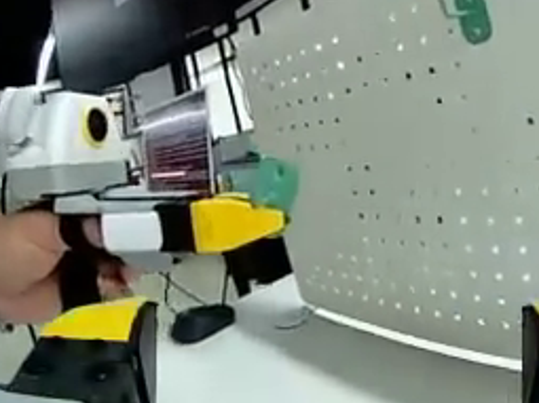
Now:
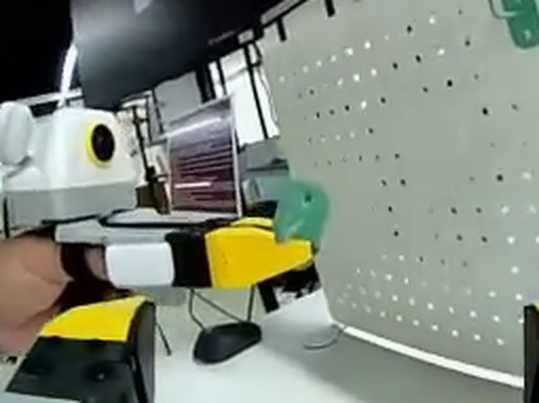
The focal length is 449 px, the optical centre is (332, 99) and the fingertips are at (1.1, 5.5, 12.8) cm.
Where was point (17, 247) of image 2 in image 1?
[17, 220]
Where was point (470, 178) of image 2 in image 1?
[427, 163]
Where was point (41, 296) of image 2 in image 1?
[39, 265]
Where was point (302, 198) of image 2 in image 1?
[275, 172]
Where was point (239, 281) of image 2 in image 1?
[220, 246]
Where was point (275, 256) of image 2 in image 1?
[252, 223]
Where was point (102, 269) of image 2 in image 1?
[98, 236]
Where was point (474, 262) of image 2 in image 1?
[432, 243]
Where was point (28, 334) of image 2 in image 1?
[28, 304]
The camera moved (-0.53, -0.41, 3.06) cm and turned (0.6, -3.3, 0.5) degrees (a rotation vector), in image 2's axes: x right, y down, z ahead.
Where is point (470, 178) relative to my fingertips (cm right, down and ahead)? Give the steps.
In image 1: (427, 163)
Lens distortion: too large to triangulate
Depth ≈ 33.9 cm
Right of the camera ≈ 10.9 cm
Down from the camera ≈ 6.3 cm
Offset = (right, down, depth) - fingertips = (10.9, 6.3, 33.9) - (1.1, 5.5, 12.8) = (9.8, 0.8, 21.1) cm
If I closed now, would that point be between the fingertips? no
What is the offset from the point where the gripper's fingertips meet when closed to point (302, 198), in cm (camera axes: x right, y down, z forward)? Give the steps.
In image 1: (275, 172)
Lens distortion: small
Corrected for the turn = (275, 172) rotated by (-0.6, 3.3, -0.5) degrees = (302, 177)
Shift in y = 177 - 198 = -21 px
Pixels from centre = 177 - 99 = 78 px
Depth = (focal length × move down - pixels from centre × move ahead) / shift = (449 × (-0.41) - 78 × 3.06) / (-21) = (-184.09 - 238.68) / (-21) = -422.77 / (-21) = 20.1 cm
Right of the camera = (x - centre x) × depth / focal length = (302 - 332) × 20.1 / 449 = -1.3 cm
Down from the camera = (y - centre y) × depth / focal length = (198 - 99) × 20.1 / 449 = 4.4 cm
Offset = (right, down, depth) - fingertips = (-1.3, 4.4, 20.1) - (1.1, 5.5, 12.8) = (-2.4, -1.1, 7.3) cm
If I closed now, would that point be between the fingertips? no
